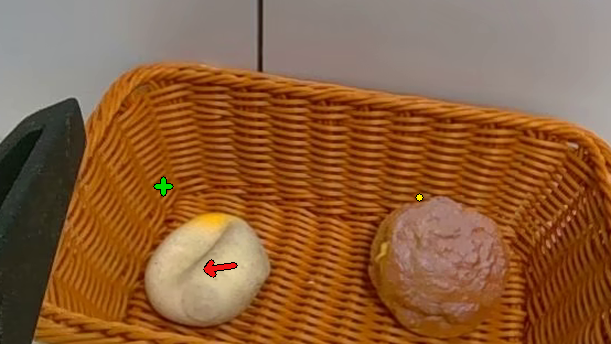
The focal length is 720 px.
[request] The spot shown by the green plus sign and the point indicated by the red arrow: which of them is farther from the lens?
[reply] the spot shown by the green plus sign
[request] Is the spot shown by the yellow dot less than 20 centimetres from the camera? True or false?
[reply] false
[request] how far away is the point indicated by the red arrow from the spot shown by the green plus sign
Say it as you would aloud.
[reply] nine centimetres
